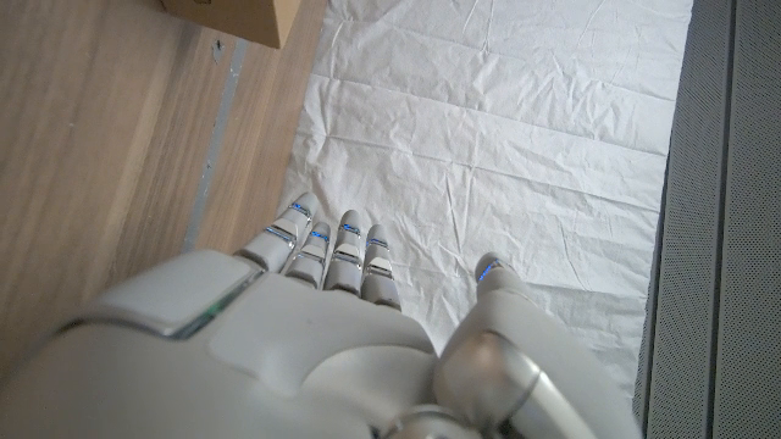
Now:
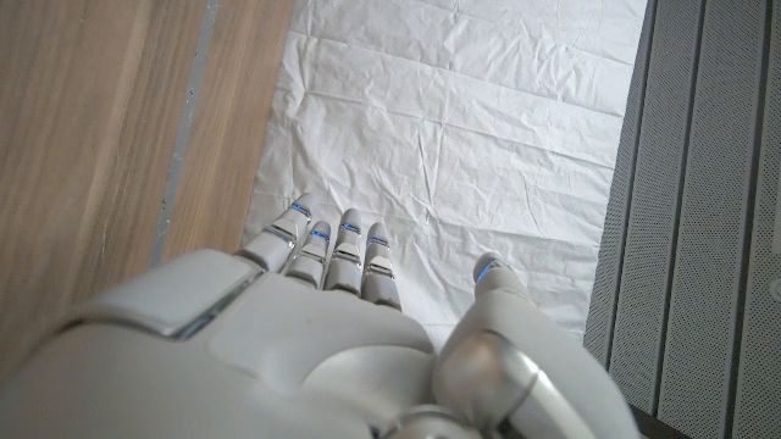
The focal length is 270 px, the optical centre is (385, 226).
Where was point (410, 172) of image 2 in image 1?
[438, 219]
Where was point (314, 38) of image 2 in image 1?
[337, 80]
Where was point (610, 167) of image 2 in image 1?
[655, 210]
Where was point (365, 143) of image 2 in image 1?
[389, 189]
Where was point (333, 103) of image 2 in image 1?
[356, 147]
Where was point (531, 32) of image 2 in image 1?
[564, 69]
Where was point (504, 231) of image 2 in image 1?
[541, 283]
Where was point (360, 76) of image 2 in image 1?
[385, 118]
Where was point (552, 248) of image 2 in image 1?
[594, 300]
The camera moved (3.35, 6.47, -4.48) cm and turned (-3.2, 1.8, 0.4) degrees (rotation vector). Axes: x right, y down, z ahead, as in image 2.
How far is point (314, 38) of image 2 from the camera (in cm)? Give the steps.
In image 1: (337, 80)
Lens distortion: small, but non-square pixels can throw off triangulation
Depth ≈ 55.4 cm
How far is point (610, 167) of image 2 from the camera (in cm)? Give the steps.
In image 1: (655, 210)
Lens distortion: small
Without the rotation = (655, 210) rotated by (3.2, -1.8, -0.4) degrees = (640, 194)
Parallax in x = 640 - 610 = 30 px
Pixels from centre = 640 - 385 = 255 px
Depth = (focal length · move right - pixels from centre · move ahead) / parallax = (270 · 3.35 - 255 · (-4.48)) / 30 = (904.5 - (-1142.4)) / 30 = 2046.9 / 30 = 68.2 cm
